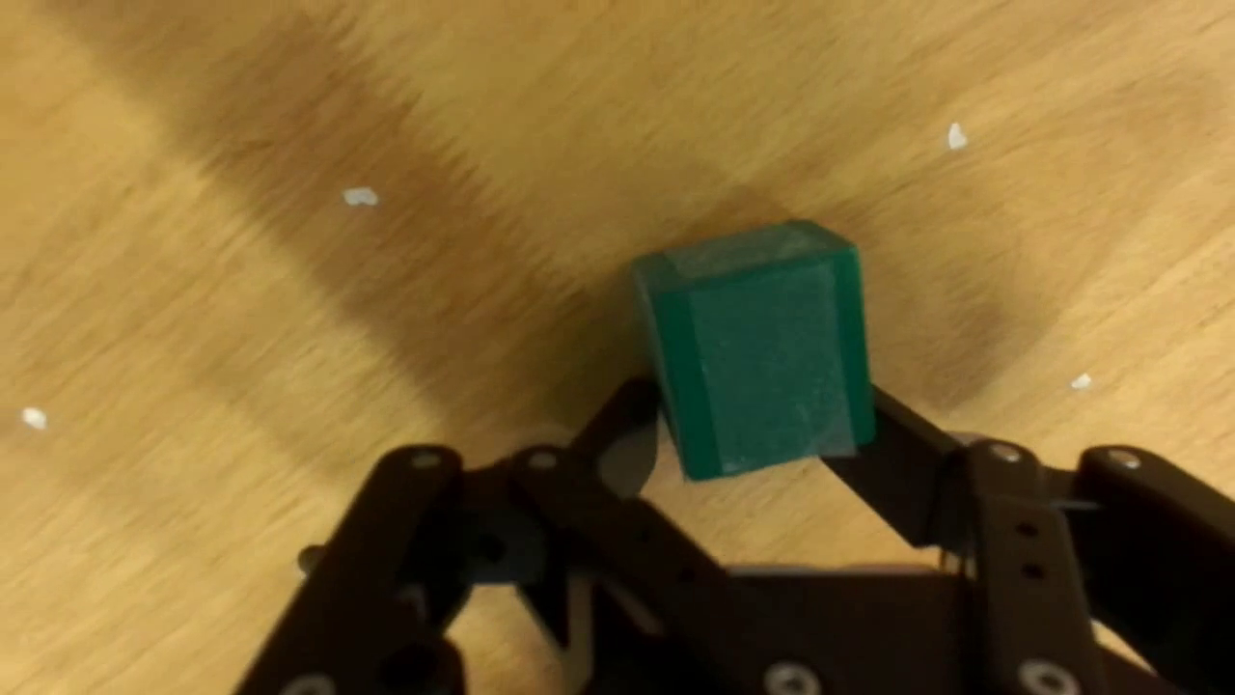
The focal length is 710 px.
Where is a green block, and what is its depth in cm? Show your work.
Location: (748, 295)
Edge pixels: (657, 372), (863, 328)
Apparent span = √((863 − 657)² + (372 − 328)²) = 211 px
Physical span ≈ 3.7 cm
Distance from the camera = focal length × physical span ÷ apparent span = 710 × 3.7 ÷ 211 = 12.5 cm
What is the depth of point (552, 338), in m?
0.152
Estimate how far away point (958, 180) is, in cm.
14.9
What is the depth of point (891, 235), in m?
0.151
